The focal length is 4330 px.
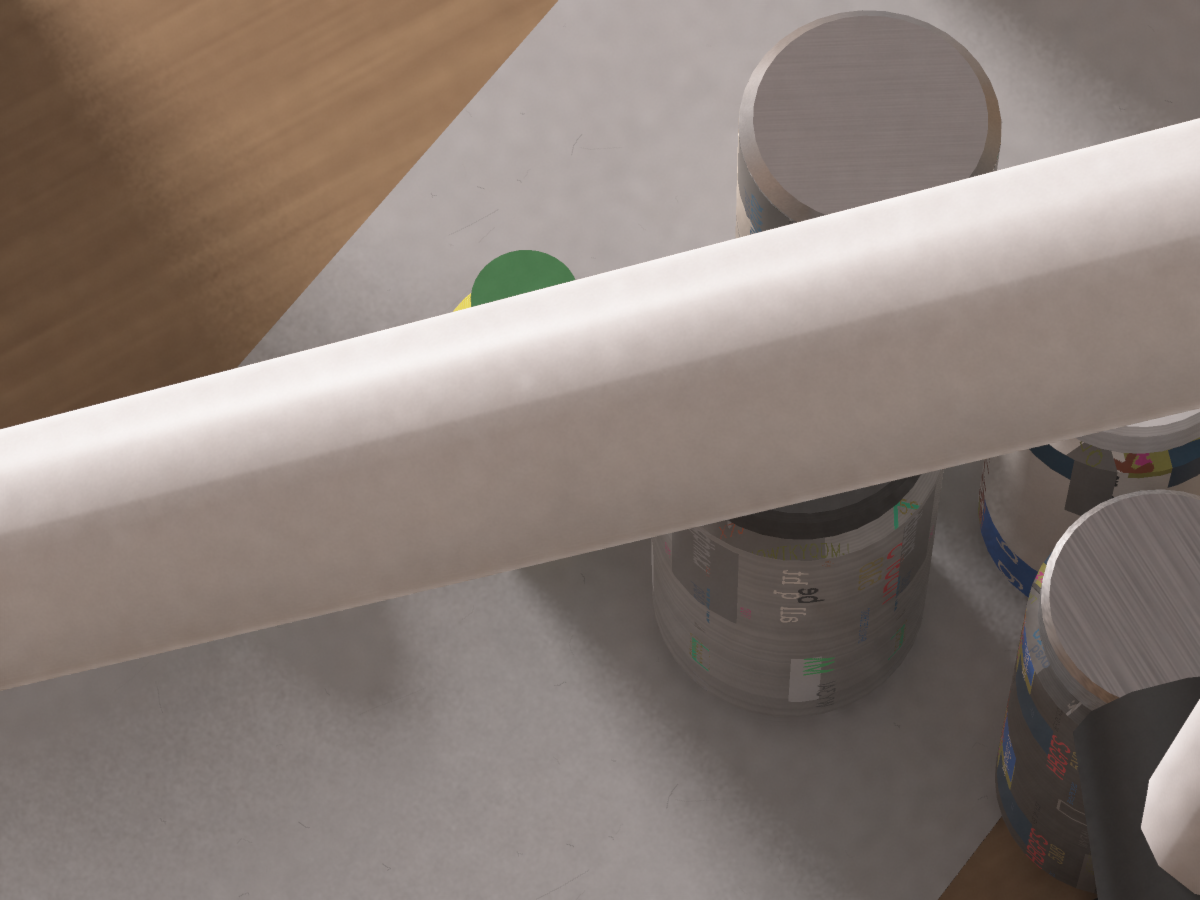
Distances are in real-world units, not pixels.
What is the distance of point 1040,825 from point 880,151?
0.193 meters

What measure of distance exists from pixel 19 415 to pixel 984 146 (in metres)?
0.307

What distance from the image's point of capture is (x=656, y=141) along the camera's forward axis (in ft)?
4.385

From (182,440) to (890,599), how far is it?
43.2 centimetres

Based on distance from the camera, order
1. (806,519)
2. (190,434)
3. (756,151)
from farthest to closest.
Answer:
(756,151)
(806,519)
(190,434)

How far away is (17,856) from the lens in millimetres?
1247

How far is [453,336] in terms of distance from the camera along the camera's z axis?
2.566 feet

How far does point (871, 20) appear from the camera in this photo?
1227mm

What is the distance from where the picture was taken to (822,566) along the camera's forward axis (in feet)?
3.770

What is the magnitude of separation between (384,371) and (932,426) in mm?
103

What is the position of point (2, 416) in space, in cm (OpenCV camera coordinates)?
(-18.0, -1.0, 130.4)

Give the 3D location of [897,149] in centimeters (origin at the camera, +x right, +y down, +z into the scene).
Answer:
(8.3, -8.4, 121.0)

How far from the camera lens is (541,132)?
133.9 cm

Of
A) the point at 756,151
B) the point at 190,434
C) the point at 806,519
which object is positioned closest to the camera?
the point at 190,434

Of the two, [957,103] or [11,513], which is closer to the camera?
[11,513]

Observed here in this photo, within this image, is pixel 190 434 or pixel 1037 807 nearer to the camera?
pixel 190 434

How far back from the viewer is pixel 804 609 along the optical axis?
1.176m

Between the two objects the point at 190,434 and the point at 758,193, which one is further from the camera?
the point at 758,193

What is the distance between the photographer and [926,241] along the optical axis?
0.745 m

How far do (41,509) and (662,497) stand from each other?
120 millimetres

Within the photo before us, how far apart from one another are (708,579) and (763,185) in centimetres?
11.5

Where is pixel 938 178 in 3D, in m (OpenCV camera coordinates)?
(0.094, -0.076, 1.206)

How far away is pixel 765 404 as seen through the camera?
753mm
